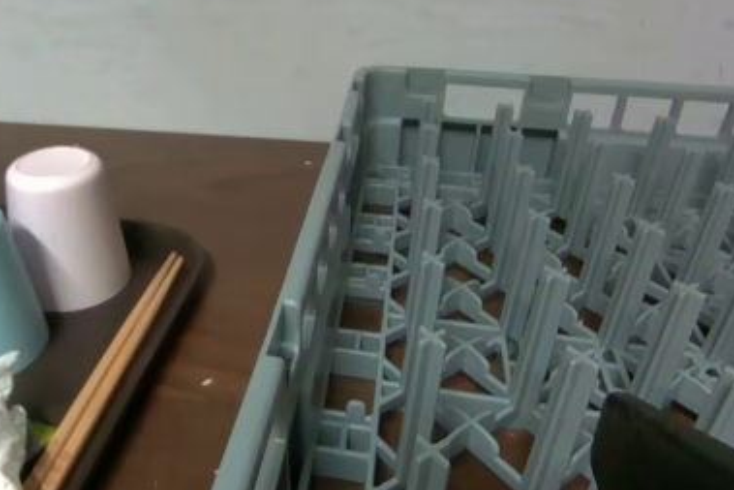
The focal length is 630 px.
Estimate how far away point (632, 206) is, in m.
0.450
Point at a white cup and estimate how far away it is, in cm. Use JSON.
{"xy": [59, 198], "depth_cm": 35.6}
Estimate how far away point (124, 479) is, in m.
0.285
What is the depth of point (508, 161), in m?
0.456
